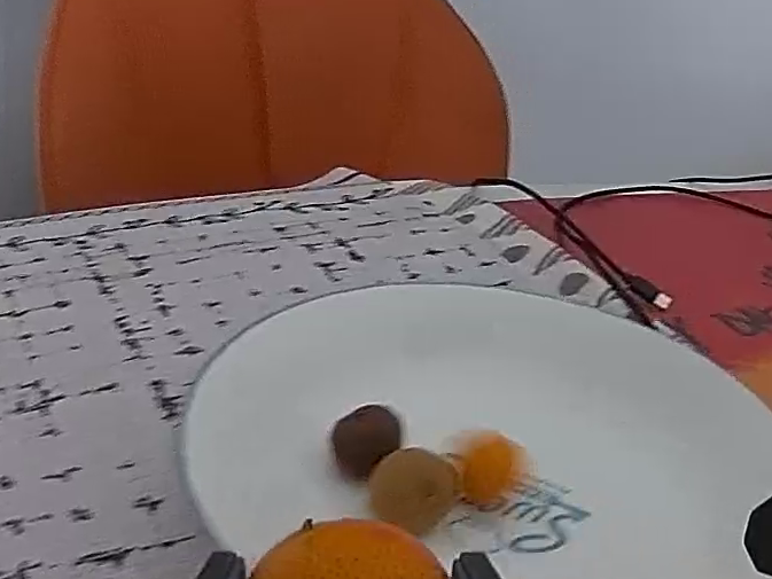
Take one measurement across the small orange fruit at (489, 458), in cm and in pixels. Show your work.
Actual size ~ 2.4 cm
Endpoints: (484, 431), (498, 503)
Size in pixels = sqrt((498 - 484)**2 + (503 - 431)**2) = 73 px
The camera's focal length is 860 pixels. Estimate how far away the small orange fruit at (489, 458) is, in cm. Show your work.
Depth = focal length * actual size / size in pixels = 860 * 2.4 / 73 = 28.3 cm
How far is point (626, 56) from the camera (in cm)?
102.4
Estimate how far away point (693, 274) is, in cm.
50.2
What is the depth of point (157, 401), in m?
0.318
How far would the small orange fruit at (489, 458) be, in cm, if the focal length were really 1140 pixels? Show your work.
Depth = focal length * actual size / size in pixels = 1140 * 2.4 / 73 = 37.5 cm
